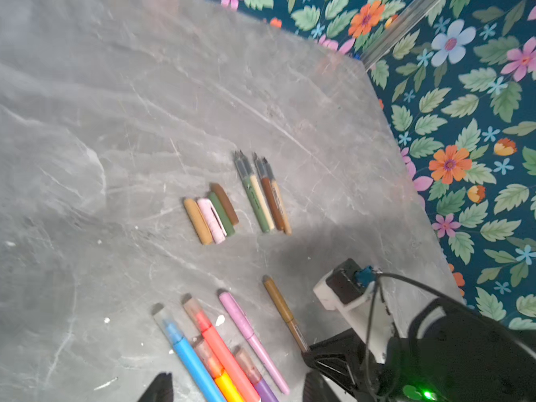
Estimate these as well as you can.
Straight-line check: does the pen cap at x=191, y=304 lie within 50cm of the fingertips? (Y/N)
Y.
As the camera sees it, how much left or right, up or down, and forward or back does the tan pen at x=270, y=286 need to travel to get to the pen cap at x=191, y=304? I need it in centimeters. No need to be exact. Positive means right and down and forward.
[-9, +1, -7]
